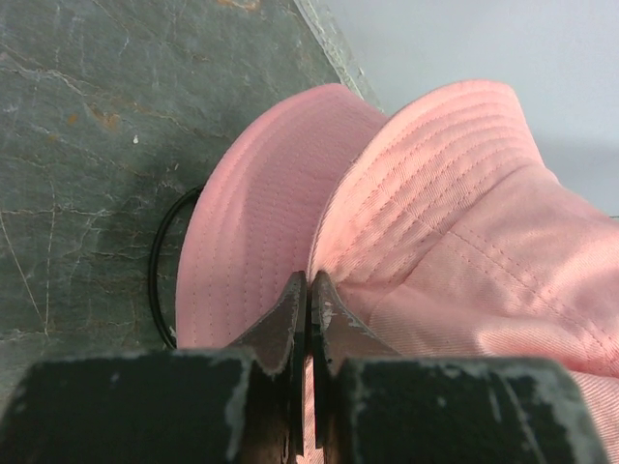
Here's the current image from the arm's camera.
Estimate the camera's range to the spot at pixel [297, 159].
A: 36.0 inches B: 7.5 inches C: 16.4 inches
B
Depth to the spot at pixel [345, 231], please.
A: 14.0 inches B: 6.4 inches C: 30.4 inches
B
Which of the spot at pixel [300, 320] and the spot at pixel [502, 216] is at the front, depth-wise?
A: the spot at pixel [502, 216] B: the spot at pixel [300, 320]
B
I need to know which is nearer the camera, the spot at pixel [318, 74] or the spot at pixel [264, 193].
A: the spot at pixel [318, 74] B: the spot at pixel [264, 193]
B
